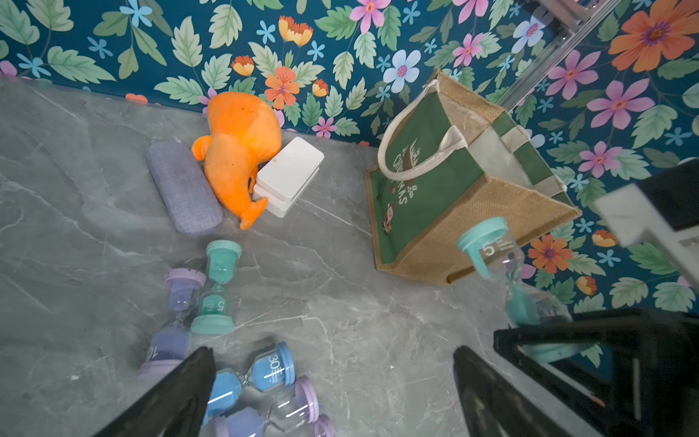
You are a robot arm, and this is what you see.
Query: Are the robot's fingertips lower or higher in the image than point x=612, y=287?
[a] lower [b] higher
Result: [a] lower
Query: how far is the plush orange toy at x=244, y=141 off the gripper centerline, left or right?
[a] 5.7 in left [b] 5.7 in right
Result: [a] 5.7 in left
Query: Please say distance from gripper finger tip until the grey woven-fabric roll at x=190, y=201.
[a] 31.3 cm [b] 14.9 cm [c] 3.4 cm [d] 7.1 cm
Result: [a] 31.3 cm
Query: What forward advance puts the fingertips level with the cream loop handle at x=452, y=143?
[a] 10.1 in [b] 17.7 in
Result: [a] 10.1 in
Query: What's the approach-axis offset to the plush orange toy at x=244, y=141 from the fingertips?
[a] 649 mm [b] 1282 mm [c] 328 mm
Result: [c] 328 mm
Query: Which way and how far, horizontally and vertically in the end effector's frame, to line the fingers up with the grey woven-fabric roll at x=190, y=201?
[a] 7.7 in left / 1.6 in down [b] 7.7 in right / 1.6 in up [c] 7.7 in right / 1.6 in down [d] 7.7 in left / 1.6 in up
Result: [a] 7.7 in left / 1.6 in down
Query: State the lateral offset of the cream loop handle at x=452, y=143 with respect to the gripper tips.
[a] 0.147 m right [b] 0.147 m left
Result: [a] 0.147 m right
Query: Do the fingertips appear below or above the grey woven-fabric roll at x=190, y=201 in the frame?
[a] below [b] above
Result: [a] below
